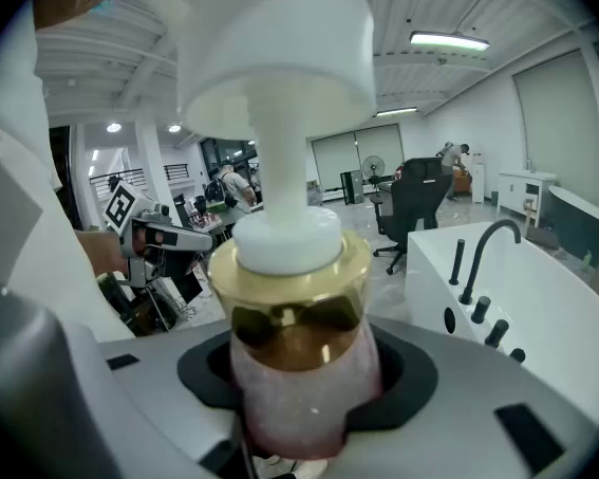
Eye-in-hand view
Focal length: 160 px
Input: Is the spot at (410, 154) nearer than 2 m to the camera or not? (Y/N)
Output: N.
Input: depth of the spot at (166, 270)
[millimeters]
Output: 233 mm.
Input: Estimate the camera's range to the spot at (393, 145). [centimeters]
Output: 479.0 cm.
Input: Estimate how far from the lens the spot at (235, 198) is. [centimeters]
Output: 202.9 cm.
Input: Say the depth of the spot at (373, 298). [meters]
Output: 1.272 m.
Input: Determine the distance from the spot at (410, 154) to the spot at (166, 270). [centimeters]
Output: 684.2 cm.
